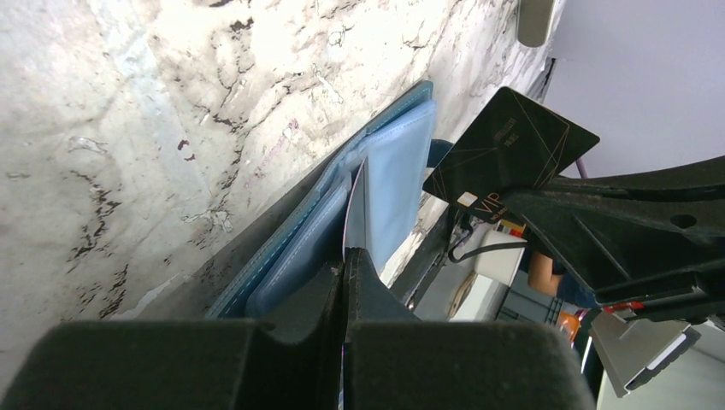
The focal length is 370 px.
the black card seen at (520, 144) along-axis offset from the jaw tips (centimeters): 6.1
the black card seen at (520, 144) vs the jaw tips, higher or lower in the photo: higher
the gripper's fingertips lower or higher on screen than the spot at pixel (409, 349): higher
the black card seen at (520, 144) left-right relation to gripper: right
